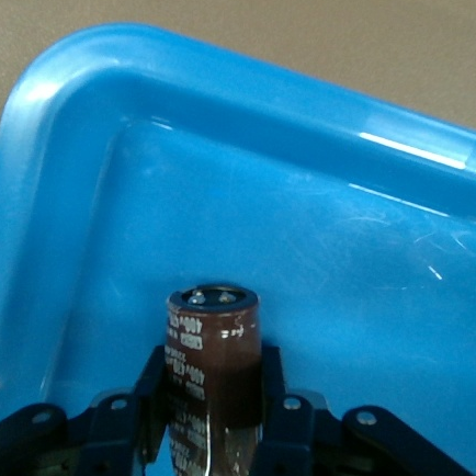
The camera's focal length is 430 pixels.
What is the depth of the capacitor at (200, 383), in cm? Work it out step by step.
Actual size ≈ 3.0 cm
Opposite edges: (167, 385), (261, 382)
Size in pixels = sqrt((261 - 167)^2 + (385 - 382)^2) = 94 px
Distance from the camera = focal length * actual size / size in pixels = 430 * 3.0 / 94 = 13.7 cm
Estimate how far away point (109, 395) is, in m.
0.12
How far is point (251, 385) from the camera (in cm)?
13.2
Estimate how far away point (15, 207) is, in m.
0.12
